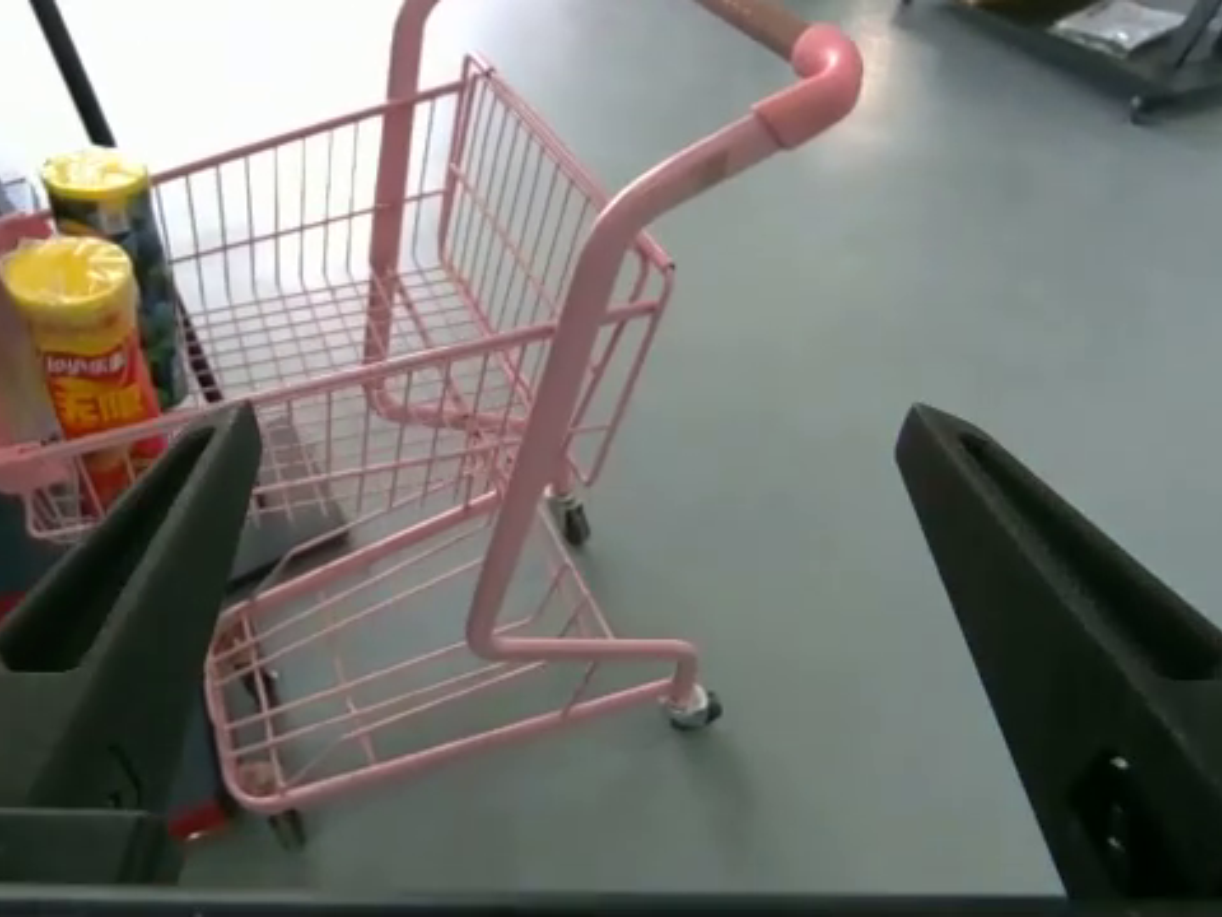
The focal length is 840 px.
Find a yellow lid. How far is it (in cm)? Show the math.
Position in the image: (92, 174)
Edge pixels: (42, 174), (146, 174)
Apparent span = 146 - 42 = 104 px
Actual span ≈ 6.7 cm
Distance = focal length · actual span / apparent span = 840 · 6.7 / 104 = 54.1 cm
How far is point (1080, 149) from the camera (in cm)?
223.9
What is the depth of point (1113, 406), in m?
1.609
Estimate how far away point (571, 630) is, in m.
1.228
